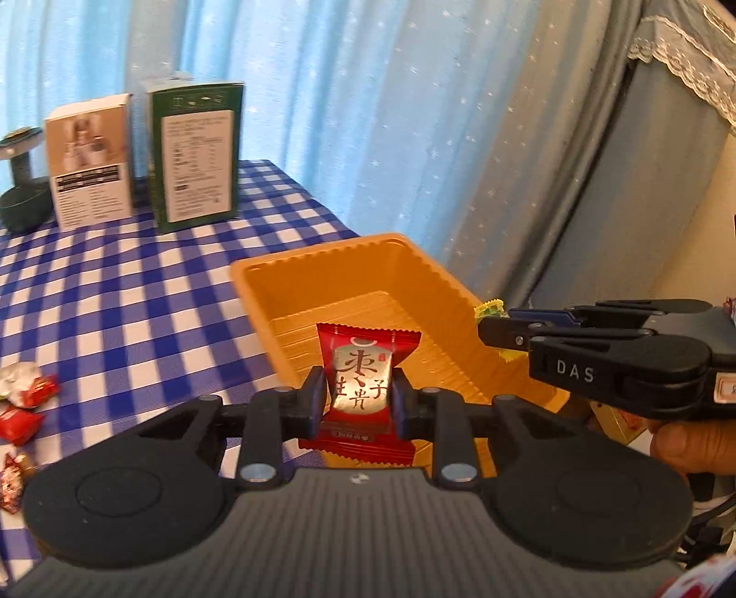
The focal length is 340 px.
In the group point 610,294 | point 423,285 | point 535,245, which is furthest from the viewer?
point 535,245

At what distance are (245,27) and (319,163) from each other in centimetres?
39.2

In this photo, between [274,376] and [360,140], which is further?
[360,140]

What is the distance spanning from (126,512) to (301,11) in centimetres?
77.0

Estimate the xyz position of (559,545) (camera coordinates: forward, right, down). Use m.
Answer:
(0.036, 0.032, 0.040)

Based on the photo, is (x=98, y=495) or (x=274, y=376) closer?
(x=98, y=495)

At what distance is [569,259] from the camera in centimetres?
101.0

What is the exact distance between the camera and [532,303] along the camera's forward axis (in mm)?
1171

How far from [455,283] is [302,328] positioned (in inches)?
6.55

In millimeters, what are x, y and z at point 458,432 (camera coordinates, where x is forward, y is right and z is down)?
(75, 24, 34)

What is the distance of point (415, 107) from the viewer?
750mm

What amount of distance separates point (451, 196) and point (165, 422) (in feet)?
3.511

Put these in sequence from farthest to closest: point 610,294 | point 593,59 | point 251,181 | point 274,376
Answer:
point 610,294 → point 593,59 → point 251,181 → point 274,376

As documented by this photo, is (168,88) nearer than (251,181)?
Yes

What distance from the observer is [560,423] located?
0.239ft

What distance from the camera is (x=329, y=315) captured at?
0.371 m

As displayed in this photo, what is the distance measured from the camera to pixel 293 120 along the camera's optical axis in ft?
2.365

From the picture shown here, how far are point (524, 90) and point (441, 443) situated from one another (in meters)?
1.105

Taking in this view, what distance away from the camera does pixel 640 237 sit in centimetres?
76.5

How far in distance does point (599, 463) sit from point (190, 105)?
468 millimetres

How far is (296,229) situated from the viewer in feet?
1.598

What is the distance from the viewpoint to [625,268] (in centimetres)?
83.7

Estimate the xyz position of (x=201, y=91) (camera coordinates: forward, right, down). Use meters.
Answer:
(0.337, -0.193, -0.244)
